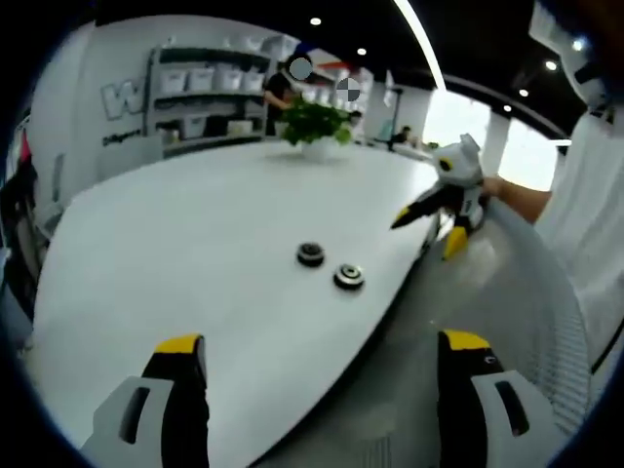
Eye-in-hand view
[INFO] the point at x=487, y=161 compared to the point at x=313, y=78, nearer: The point at x=313, y=78.
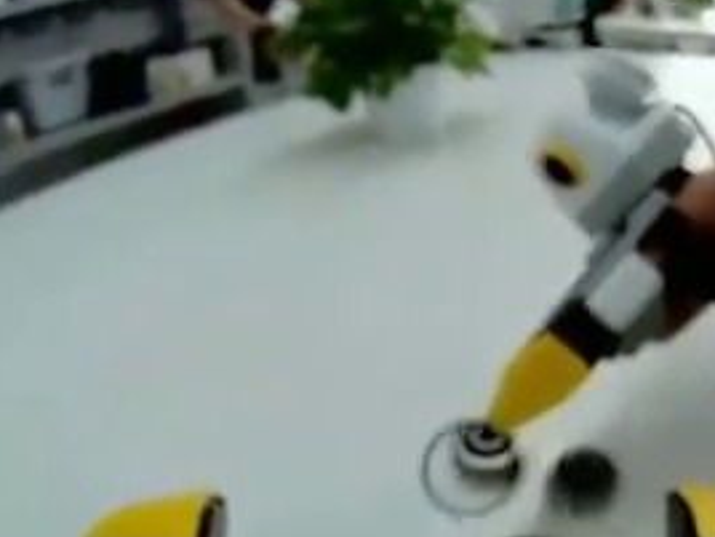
[INFO] the point at x=713, y=313 compared to the point at x=22, y=30, nearer: The point at x=713, y=313.
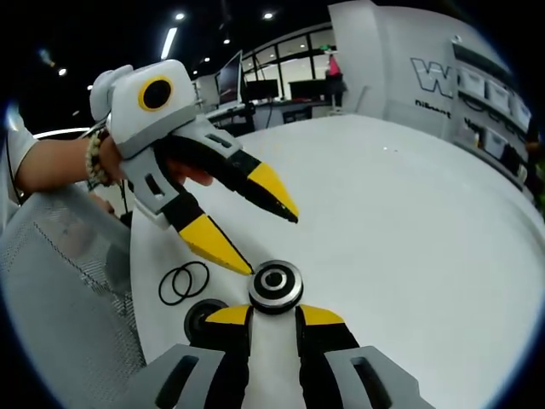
[INFO] the point at x=292, y=302 compared to the point at x=229, y=318, nearer: The point at x=229, y=318.
